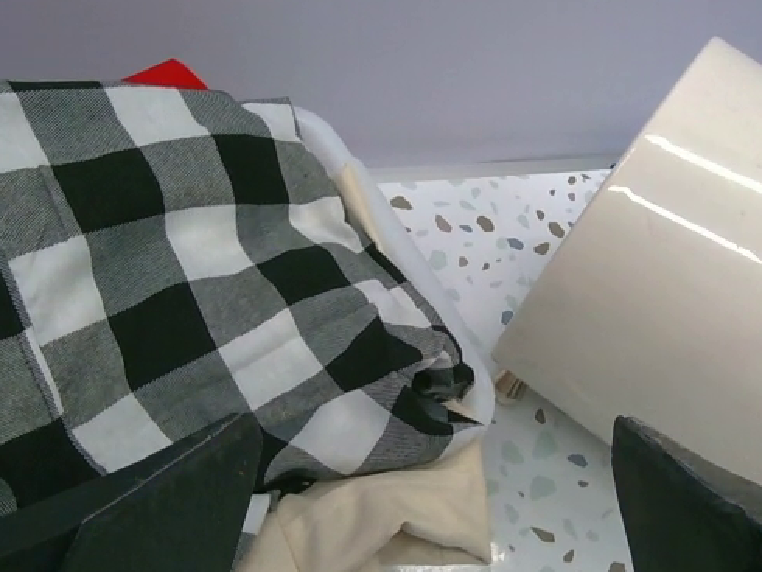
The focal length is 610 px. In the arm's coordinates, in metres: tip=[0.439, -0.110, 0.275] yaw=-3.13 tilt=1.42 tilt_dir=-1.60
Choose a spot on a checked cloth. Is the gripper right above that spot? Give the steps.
Checked cloth: pixel (168, 277)
Going straight down, the gripper lands at: (366, 544)
Offset right in the picture ~ -0.106 m
Offset up in the picture ~ 0.120 m
Picture right, in the arm's axes = (cos(yaw), sin(yaw)) = (cos(-3.13), sin(-3.13)) = (-1.000, -0.012)
Picture up, in the arm's axes = (-sin(yaw), cos(yaw)) = (0.012, -1.000)
Move = offset right * picture right + offset up * picture up = -0.106 * (-1.000, -0.012) + 0.120 * (0.012, -1.000) = (0.107, -0.119) m
Target = tip + move = (0.439, -0.110) + (0.107, -0.119) = (0.546, -0.229) m
Length of the move = sqrt(0.107**2 + (-0.119)**2) = 0.160 m
Lined up (within 0.02 m)? 0.160 >= 0.02, so no
